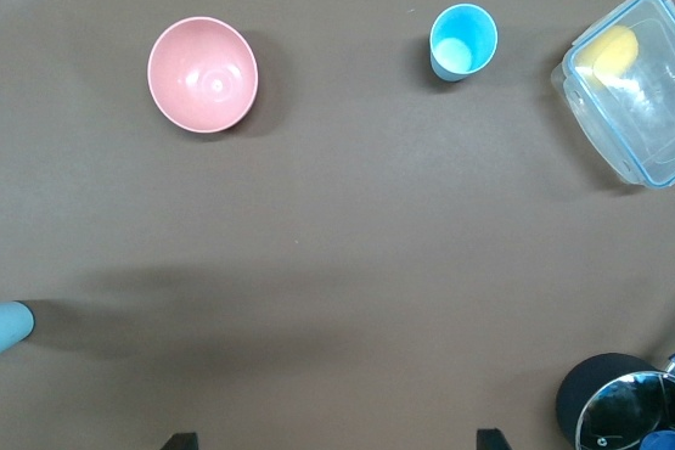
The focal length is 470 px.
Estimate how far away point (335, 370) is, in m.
0.67
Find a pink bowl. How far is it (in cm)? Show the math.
Location: (202, 68)
Edges: (202, 17), (202, 131)
Size in the image = 131 - 17 = 114 px
Actual size ≈ 13.5 cm
Distance = focal length × actual size / size in the image = 470 × 13.5 / 114 = 55.7 cm
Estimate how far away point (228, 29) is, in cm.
56.7
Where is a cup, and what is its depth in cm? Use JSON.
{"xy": [463, 32], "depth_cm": 58.0}
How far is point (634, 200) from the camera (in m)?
0.63
